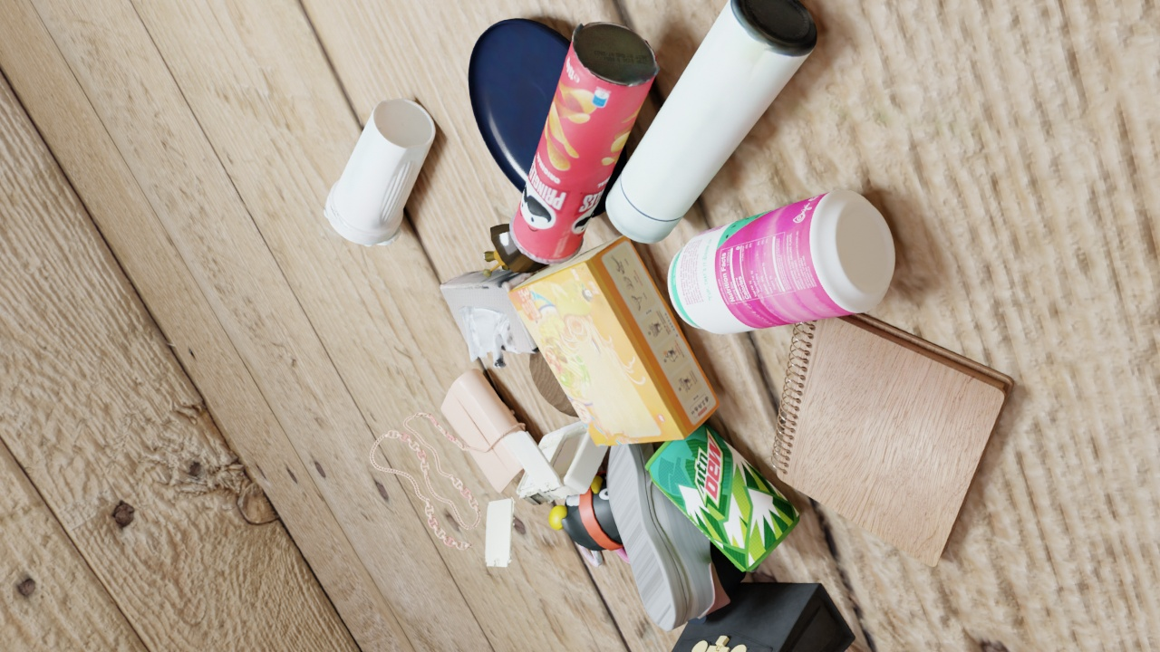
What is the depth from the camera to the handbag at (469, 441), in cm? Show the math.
Edges: (375, 469), (482, 372)
Real size parallel to the image plane ≈ 19.5 cm
Size in pixels = sqrt((482 - 375)^2 + (469 - 372)^2) = 144 px
Focal length ≈ 830 px
Depth = focal length * real size / size in pixels = 830 * 19.5 / 144 = 112.4 cm
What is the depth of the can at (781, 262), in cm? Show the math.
Edges: (667, 282), (894, 243)
Real size parallel to the image plane ≈ 17.7 cm
Size in pixels = sqrt((894 - 667)^2 + (282 - 243)^2) = 230 px
Depth = focal length * real size / size in pixels = 830 * 17.7 / 230 = 63.9 cm
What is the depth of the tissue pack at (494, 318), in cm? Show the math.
Edges: (496, 270), (496, 368)
Real size parallel to the image plane ≈ 11.6 cm
Size in pixels = 368 - 270 = 98 px
Depth = focal length * real size / size in pixels = 830 * 11.6 / 98 = 98.2 cm
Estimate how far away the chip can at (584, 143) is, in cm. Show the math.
Edges: (622, 25), (543, 264)
Real size parallel to the image plane ≈ 21.4 cm
Size in pixels = sqrt((622 - 543)^2 + (264 - 25)^2) = 252 px
Depth = focal length * real size / size in pixels = 830 * 21.4 / 252 = 70.5 cm
